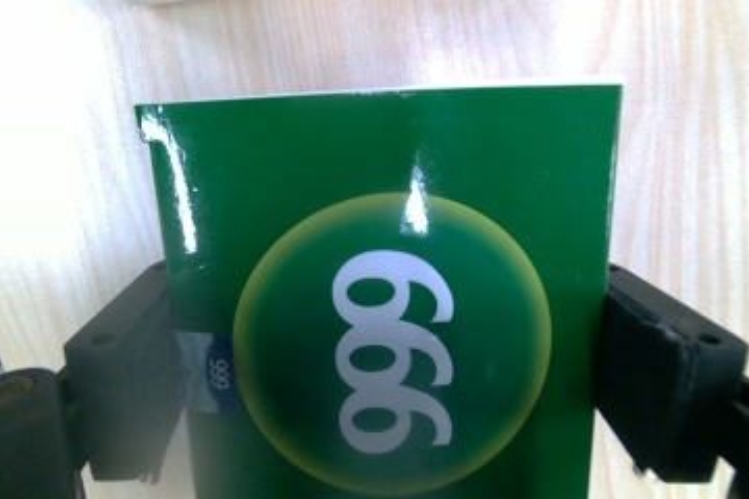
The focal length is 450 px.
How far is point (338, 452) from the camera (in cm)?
8.1
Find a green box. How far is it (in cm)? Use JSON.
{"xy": [385, 219], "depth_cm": 7.3}
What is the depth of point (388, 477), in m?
0.082
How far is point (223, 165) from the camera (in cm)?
7.3
